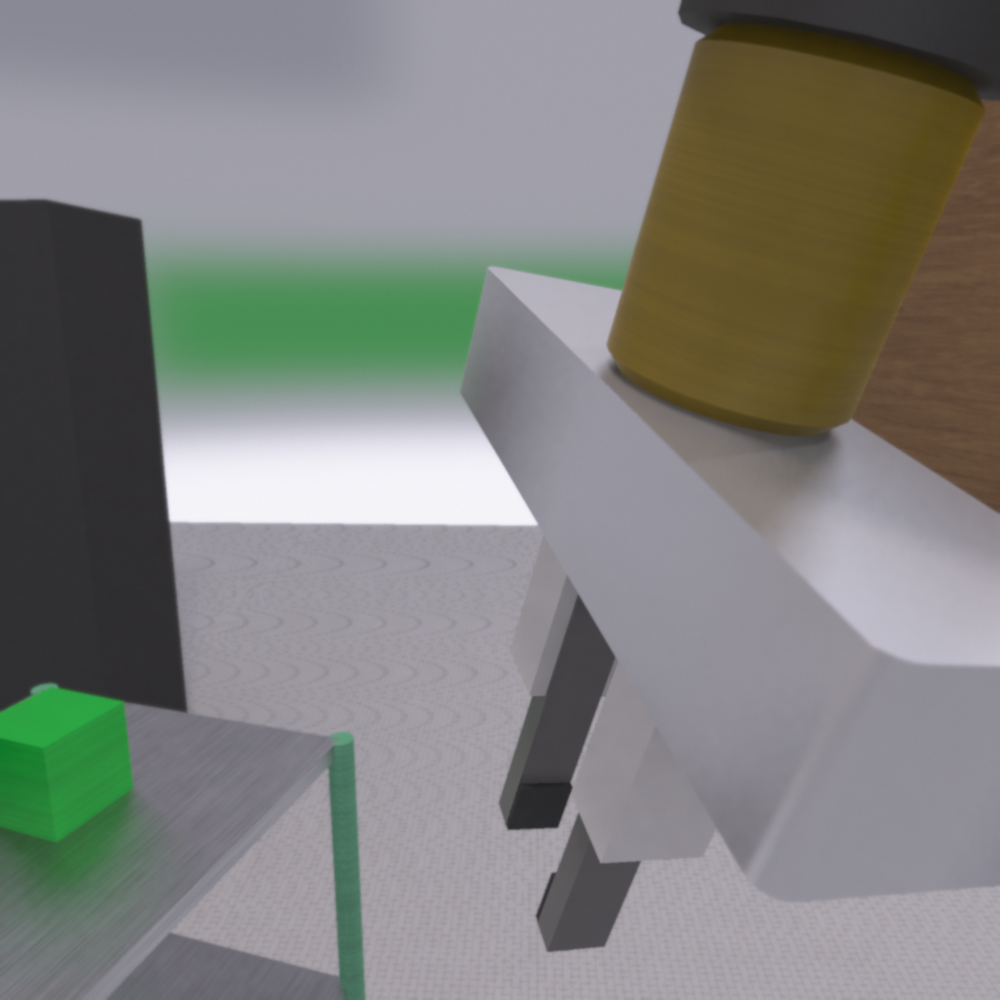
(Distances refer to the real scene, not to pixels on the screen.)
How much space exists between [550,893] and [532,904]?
1.693 meters

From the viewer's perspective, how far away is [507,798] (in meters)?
0.216

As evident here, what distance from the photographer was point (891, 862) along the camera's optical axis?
0.311 ft

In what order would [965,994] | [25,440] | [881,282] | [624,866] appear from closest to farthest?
1. [881,282]
2. [624,866]
3. [965,994]
4. [25,440]

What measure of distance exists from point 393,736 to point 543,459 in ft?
7.645

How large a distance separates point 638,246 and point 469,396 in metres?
0.080

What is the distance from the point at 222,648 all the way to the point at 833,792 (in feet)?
10.175

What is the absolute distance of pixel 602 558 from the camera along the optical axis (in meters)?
0.136

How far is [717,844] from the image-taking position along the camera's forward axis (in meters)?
1.901

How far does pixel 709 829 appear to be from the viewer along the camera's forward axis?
0.531 ft

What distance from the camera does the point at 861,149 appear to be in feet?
0.381

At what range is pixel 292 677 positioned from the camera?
274.7 cm

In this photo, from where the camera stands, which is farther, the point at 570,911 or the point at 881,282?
the point at 570,911

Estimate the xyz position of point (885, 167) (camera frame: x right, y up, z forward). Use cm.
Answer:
(5.3, 4.6, 11.7)

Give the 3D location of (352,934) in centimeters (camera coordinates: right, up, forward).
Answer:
(-9.8, -28.8, 56.1)

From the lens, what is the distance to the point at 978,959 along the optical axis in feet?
5.145

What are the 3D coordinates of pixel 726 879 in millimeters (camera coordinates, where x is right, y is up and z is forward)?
(478, -801, 1786)

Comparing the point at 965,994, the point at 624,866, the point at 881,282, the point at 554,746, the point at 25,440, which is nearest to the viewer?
the point at 881,282

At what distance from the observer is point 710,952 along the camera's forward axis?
1586 mm

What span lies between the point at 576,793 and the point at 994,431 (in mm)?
4717

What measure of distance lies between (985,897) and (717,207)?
6.752ft

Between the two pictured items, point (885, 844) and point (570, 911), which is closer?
point (885, 844)

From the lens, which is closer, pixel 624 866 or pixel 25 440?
pixel 624 866
